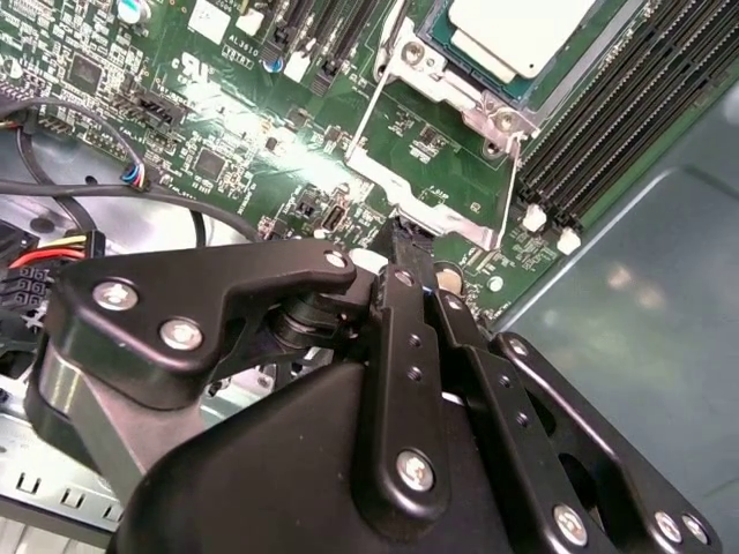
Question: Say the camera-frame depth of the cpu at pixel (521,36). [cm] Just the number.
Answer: 16.7

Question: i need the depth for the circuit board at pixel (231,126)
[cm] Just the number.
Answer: 19.5

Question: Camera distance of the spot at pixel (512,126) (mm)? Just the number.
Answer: 186

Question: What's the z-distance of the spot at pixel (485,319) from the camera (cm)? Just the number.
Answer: 24.3

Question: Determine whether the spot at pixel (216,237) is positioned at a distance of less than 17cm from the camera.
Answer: Nope

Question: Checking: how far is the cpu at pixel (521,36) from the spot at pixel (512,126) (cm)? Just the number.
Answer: 3.3

